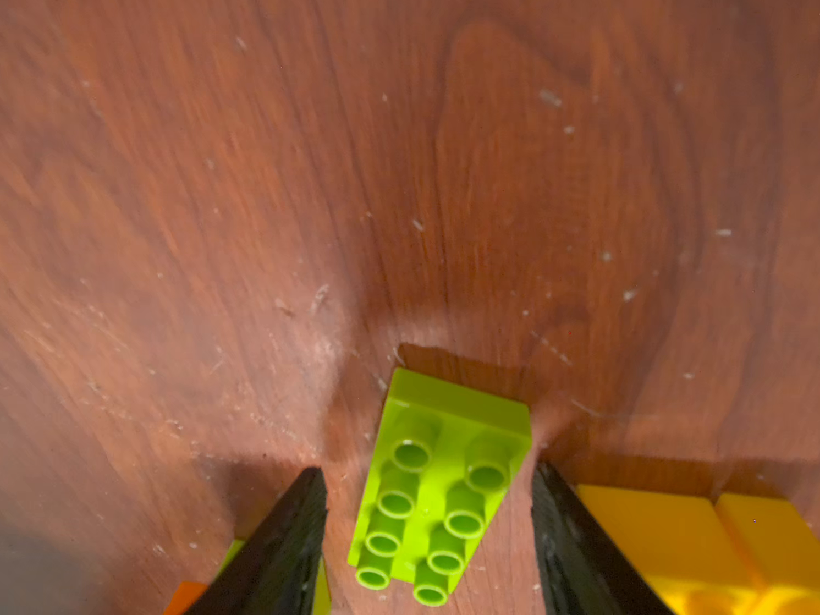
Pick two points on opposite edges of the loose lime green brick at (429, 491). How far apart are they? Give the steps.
Actual size ≈ 3.0 cm
Opposite edges: (368, 473), (496, 511)
Size in the image = √((496 − 368)² + (511 − 473)²) = 134 px
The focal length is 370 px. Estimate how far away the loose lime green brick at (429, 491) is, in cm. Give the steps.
Depth = focal length × actual size / size in the image = 370 × 3.0 / 134 = 8.3 cm
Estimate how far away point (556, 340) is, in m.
0.077
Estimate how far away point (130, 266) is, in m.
0.082
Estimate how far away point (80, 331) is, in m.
0.092
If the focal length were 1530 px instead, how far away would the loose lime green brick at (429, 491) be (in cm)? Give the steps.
Depth = focal length × actual size / size in the image = 1530 × 3.0 / 134 = 34.3 cm
